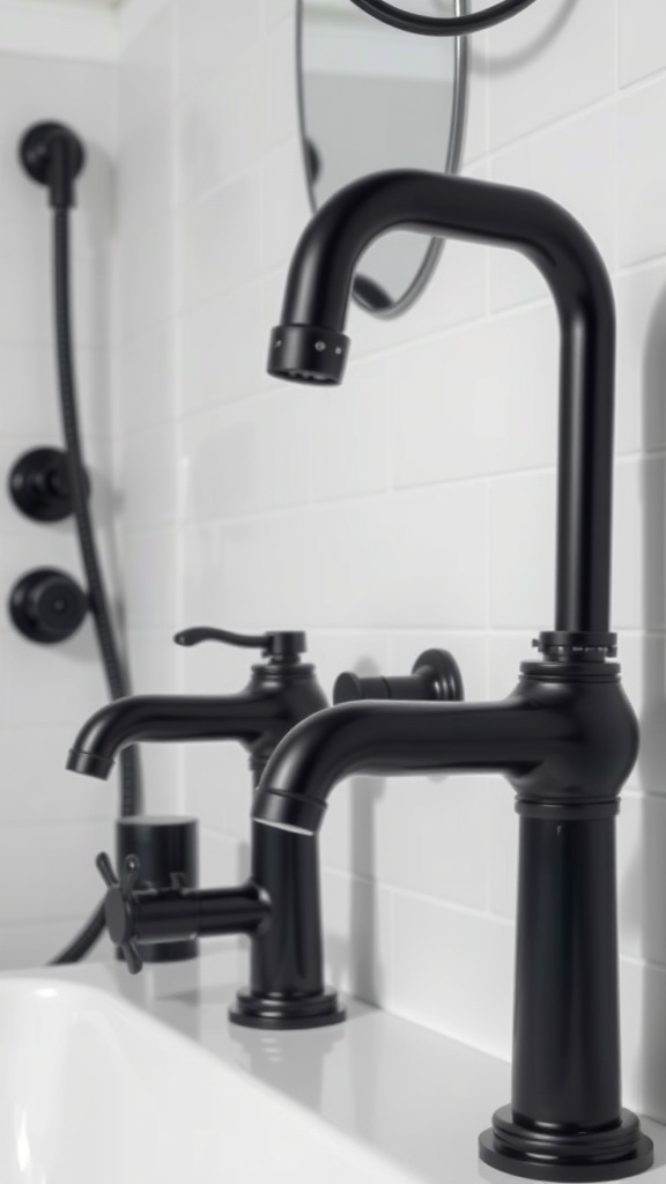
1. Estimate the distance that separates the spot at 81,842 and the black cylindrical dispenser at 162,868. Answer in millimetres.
Looks like 419 millimetres.
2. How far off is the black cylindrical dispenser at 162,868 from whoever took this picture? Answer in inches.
That's 64.5 inches.
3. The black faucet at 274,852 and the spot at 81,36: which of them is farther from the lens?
My answer is the spot at 81,36.
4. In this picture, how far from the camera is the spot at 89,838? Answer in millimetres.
Approximately 2049 millimetres.
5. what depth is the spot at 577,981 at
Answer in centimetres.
Estimated at 117.9 centimetres.
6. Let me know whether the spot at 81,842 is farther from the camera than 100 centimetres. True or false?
true
